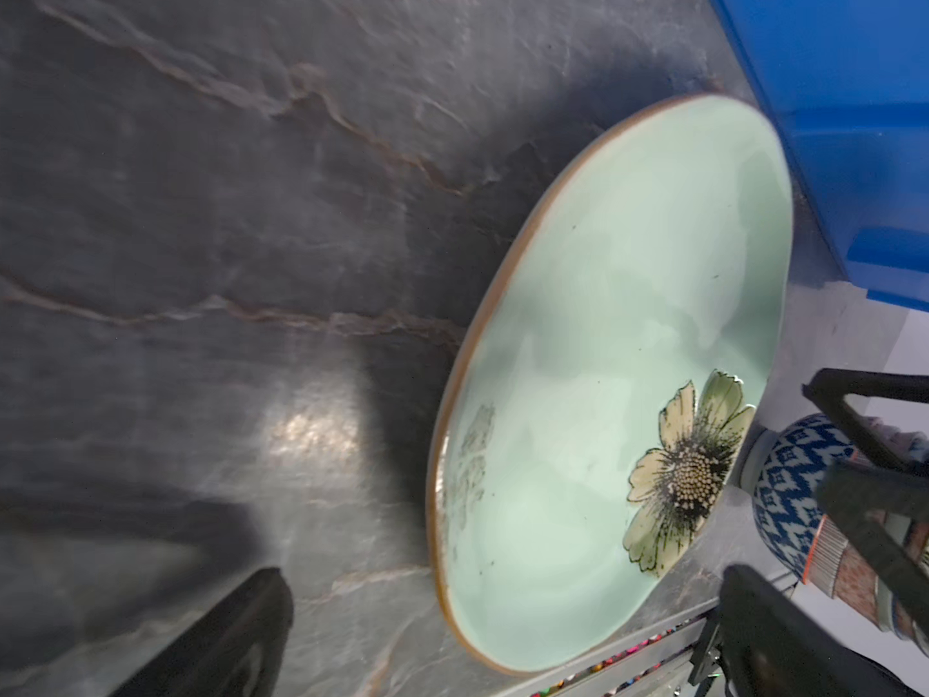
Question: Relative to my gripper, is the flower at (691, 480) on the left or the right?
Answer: Right.

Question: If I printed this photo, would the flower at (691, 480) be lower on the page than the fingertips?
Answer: No.

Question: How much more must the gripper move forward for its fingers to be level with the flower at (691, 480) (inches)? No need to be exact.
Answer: ~4in.

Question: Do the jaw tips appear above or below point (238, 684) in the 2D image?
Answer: Above.

